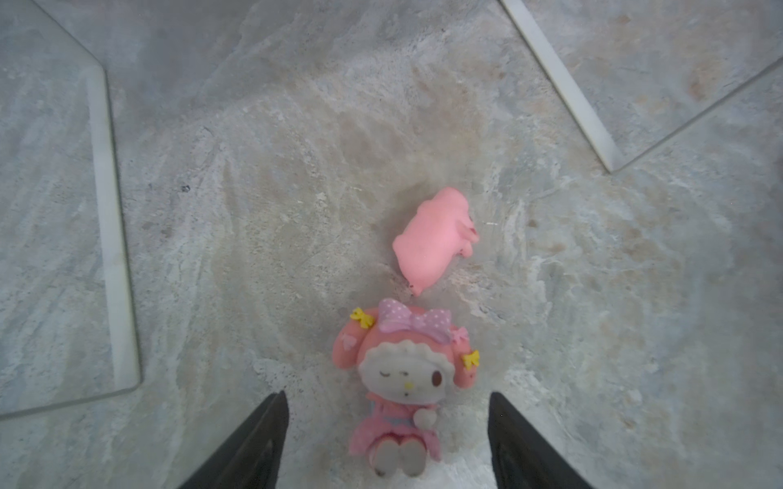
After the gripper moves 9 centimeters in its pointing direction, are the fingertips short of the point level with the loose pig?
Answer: No.
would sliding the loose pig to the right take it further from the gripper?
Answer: Yes.
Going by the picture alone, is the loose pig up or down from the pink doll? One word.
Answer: Up.
